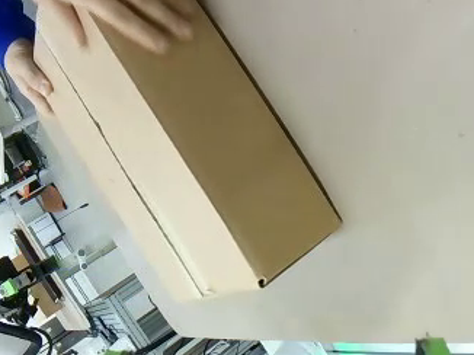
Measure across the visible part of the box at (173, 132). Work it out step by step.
Actual span ~ 27.0 cm
Edge pixels: (89, 16), (277, 275)
Span in the image = sqrt((277 - 89)**2 + (275 - 16)**2) = 320 px
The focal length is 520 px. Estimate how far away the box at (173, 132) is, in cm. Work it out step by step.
Distance = focal length * actual span / span in the image = 520 * 27.0 / 320 = 43.9 cm
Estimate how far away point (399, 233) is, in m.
0.429
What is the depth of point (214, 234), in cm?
44.7
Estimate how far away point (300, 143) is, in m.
0.463
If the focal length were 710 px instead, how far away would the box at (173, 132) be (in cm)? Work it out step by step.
Distance = focal length * actual span / span in the image = 710 * 27.0 / 320 = 59.9 cm
